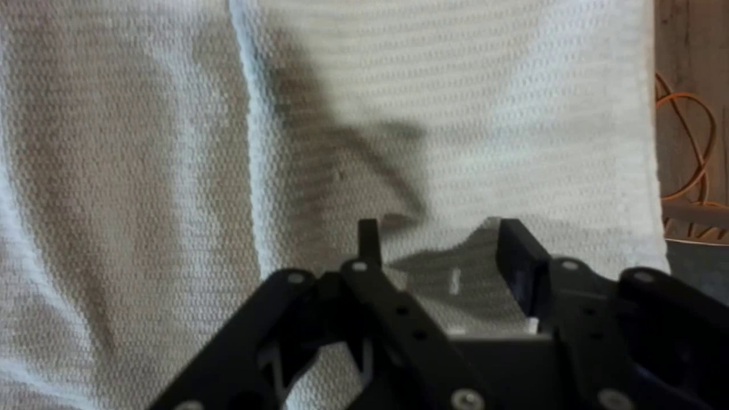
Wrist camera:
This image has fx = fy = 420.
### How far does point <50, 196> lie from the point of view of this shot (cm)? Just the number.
18.1

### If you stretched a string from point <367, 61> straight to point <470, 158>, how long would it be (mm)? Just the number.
57

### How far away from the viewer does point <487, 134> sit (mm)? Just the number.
167

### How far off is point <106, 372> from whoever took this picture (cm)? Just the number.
18.9

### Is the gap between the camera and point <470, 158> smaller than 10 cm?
No

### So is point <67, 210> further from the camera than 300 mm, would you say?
No

